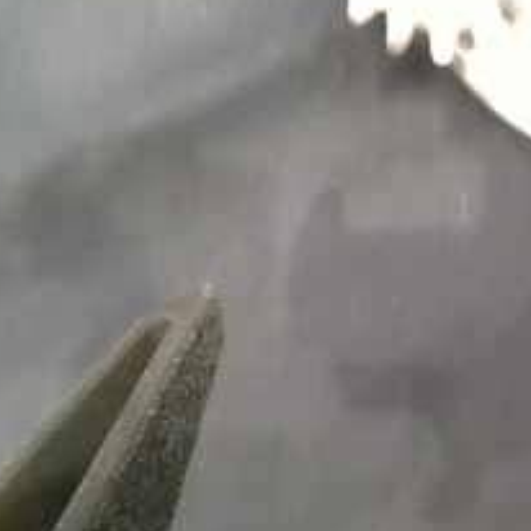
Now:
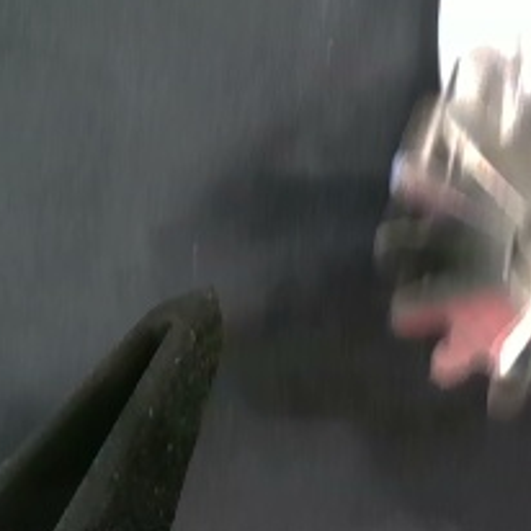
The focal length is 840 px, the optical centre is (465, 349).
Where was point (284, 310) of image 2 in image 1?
[265, 68]
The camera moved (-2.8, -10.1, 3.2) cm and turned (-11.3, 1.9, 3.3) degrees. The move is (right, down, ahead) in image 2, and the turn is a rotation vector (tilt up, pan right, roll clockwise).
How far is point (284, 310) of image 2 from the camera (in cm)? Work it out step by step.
Match in image 1: (265, 68)
Lens distortion: small
Without the rotation = (265, 68) rotated by (11.3, -1.9, -3.3) degrees = (193, -121)
Shift in y = -121 - 310 = -431 px
Pixels from centre = -121 - 349 = -470 px
Depth = (focal length * move down - pixels from centre * move ahead) / shift = (840 * (-10.1) - (-470) * 3.2) / (-431) = (-8484 - (-1504)) / (-431) = -6980 / (-431) = 16.2 cm
